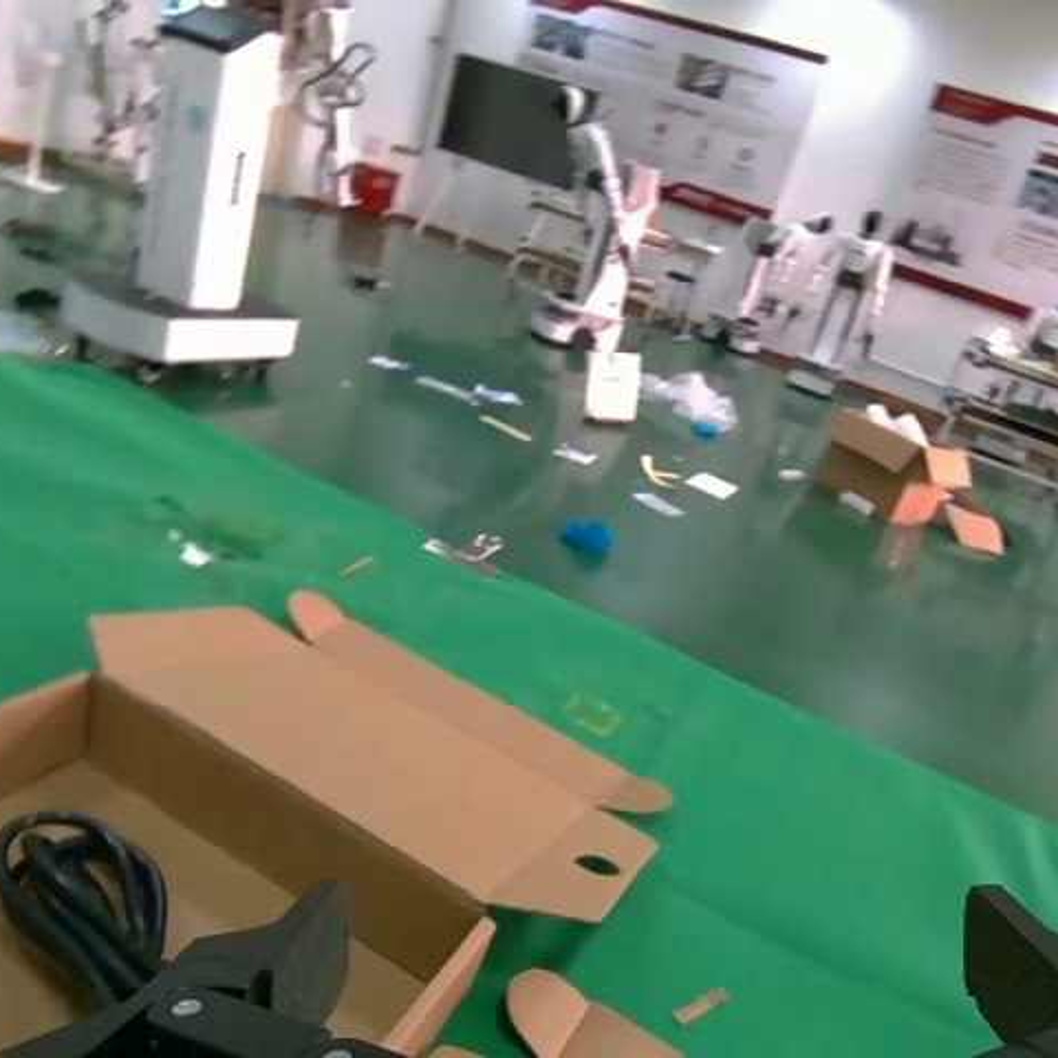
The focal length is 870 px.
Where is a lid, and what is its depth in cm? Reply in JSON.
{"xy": [492, 825], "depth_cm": 45.0}
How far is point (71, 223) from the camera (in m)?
4.38
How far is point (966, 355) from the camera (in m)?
6.33
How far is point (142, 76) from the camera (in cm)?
509.1
